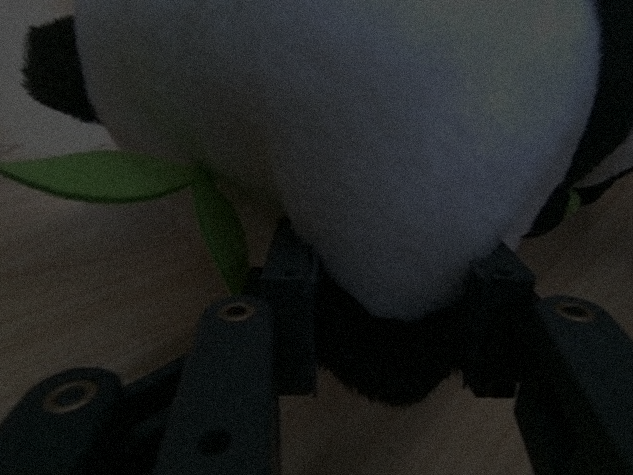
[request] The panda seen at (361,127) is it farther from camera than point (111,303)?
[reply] no
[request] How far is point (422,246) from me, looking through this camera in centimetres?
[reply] 8 cm
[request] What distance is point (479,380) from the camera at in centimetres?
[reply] 8 cm
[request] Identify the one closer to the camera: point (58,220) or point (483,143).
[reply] point (483,143)
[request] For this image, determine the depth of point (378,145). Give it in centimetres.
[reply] 8 cm
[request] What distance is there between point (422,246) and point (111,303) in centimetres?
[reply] 11 cm
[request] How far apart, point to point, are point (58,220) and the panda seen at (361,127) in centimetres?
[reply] 12 cm
